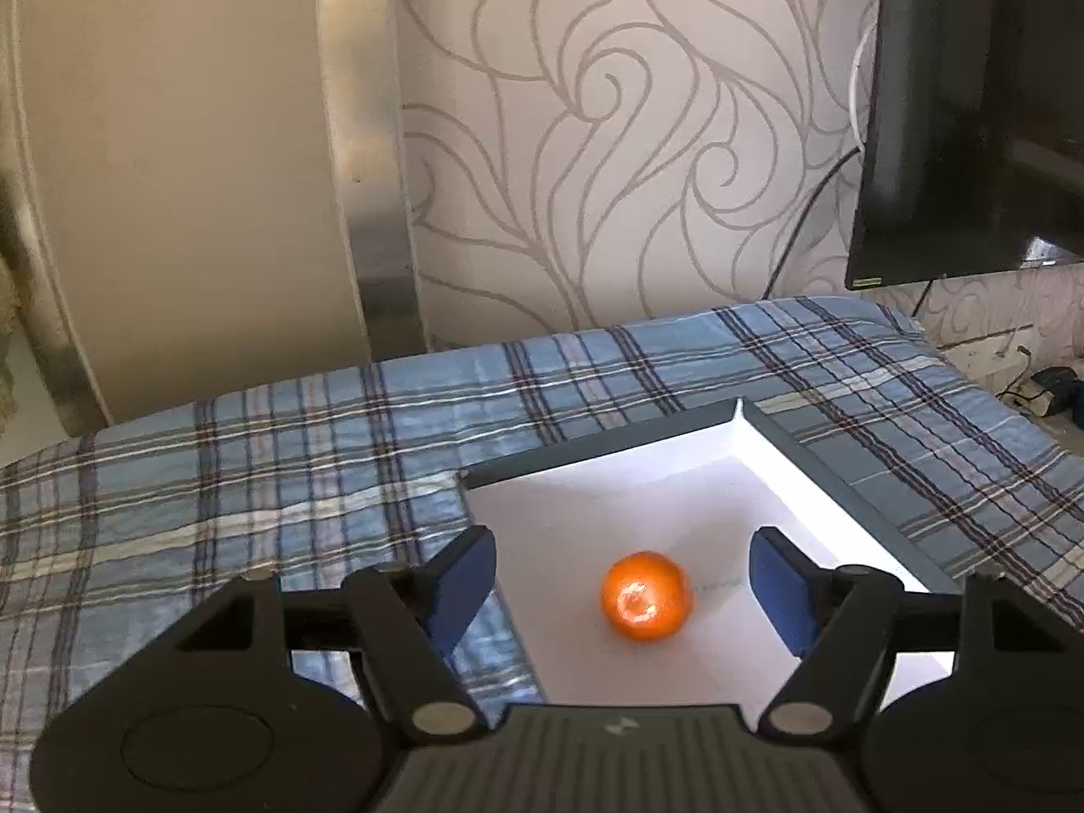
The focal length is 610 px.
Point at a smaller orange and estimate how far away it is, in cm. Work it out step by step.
Pixel: (646, 594)
Edge pixels: (602, 608), (689, 586)
Apparent size = √((689 - 602)² + (608 - 586)²) = 90 px
True size ≈ 3.8 cm
Depth = focal length × true size / apparent size = 610 × 3.8 / 90 = 25.8 cm
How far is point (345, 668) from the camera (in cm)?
23.0
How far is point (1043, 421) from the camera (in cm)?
103.0
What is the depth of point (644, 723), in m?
0.060
